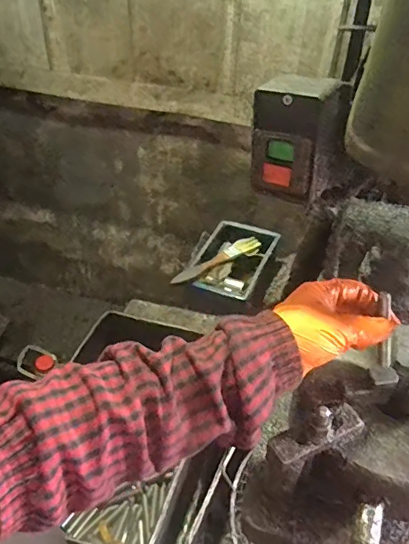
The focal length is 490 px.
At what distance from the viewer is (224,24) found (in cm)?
117.2

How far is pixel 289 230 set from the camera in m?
1.635

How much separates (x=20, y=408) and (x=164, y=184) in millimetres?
1336

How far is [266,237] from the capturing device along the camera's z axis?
75.9 centimetres

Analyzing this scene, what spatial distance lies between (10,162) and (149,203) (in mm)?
516

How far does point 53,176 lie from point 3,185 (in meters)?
0.214

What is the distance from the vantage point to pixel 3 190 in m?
1.843

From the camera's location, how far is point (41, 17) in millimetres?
1324

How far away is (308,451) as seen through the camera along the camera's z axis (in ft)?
1.442

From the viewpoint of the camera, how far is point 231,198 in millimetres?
1629

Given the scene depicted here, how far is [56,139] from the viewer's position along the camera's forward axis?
165.1cm

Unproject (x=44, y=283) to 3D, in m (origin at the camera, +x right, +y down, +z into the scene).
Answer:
(-0.697, 0.052, 2.109)

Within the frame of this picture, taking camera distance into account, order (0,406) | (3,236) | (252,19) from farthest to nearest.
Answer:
(3,236), (252,19), (0,406)

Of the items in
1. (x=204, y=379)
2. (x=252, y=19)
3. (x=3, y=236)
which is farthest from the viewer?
(x=3, y=236)

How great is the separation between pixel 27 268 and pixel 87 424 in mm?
1849

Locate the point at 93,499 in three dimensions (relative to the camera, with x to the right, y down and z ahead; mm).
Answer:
(-83, 170, 358)

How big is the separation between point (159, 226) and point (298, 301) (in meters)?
1.324

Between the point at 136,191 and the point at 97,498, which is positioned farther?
the point at 136,191

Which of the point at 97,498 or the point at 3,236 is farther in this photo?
the point at 3,236

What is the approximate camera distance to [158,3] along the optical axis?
120.3cm

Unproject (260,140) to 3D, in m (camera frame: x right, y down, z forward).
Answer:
(0.045, -0.107, 0.402)

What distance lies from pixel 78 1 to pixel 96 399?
126.9cm

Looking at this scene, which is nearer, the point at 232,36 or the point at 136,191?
the point at 232,36
